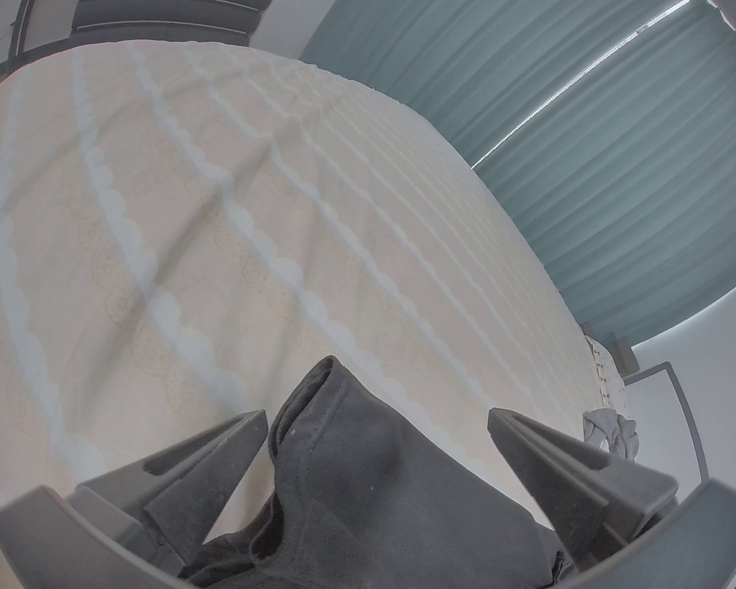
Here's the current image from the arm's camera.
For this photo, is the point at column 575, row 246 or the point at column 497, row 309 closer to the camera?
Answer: the point at column 497, row 309
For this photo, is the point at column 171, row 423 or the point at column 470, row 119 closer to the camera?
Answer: the point at column 171, row 423
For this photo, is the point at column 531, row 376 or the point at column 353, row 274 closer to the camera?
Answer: the point at column 353, row 274
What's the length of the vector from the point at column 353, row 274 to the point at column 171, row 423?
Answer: about 16 cm
